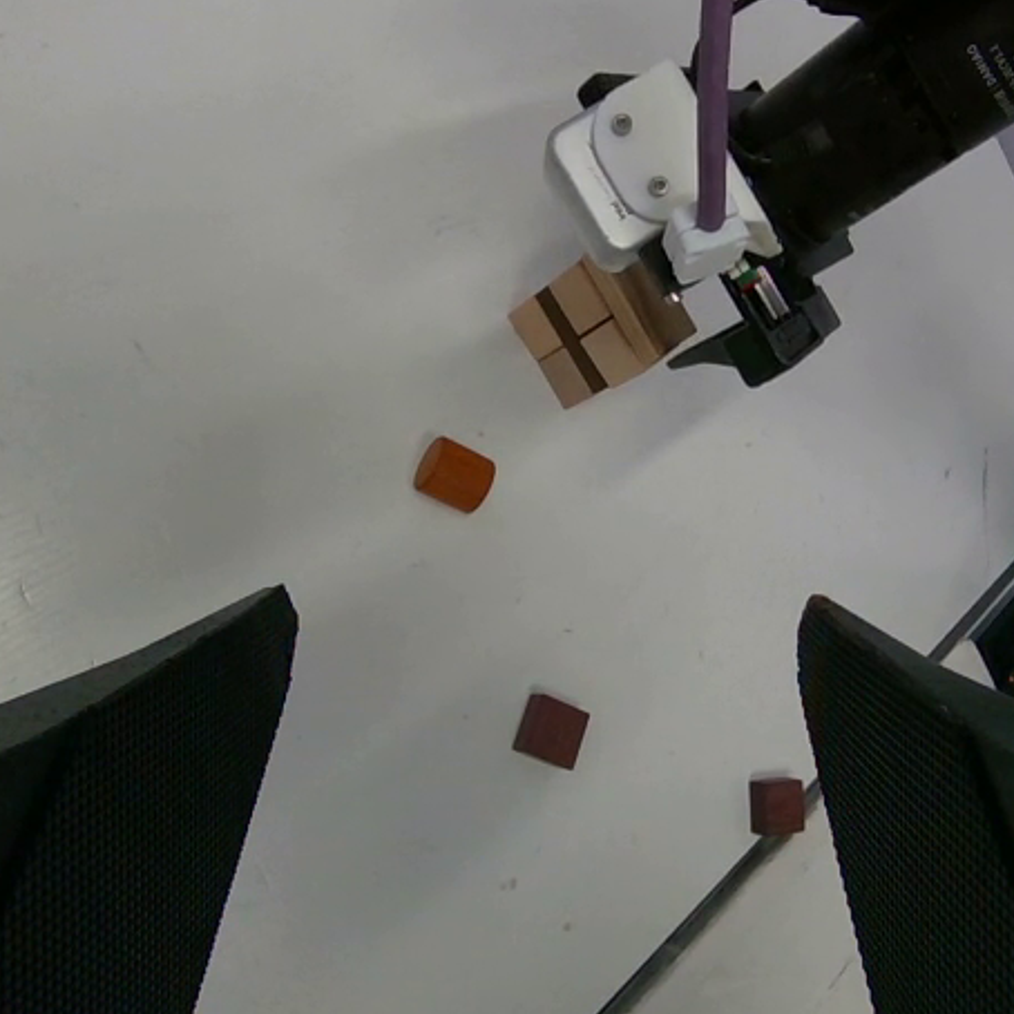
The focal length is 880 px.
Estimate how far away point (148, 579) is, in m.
0.36
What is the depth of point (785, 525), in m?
0.56
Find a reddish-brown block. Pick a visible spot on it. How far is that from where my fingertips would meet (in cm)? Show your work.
Where the fingertips would meet: at (540, 607), depth: about 14.9 cm
Reddish-brown block: at (550, 726), depth: about 43.7 cm
Forward = object depth - fingertip depth = 43.7 - 14.9 = 28.8 cm
Right of the fingertips: about -0.6 cm
Down from the fingertips: about 9.4 cm
Total distance = sqrt(forward^2 + right^2 + down^2) = sqrt(28.8^2 + (-0.6)^2 + 9.4^2) = 30.3 cm
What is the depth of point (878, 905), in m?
0.11
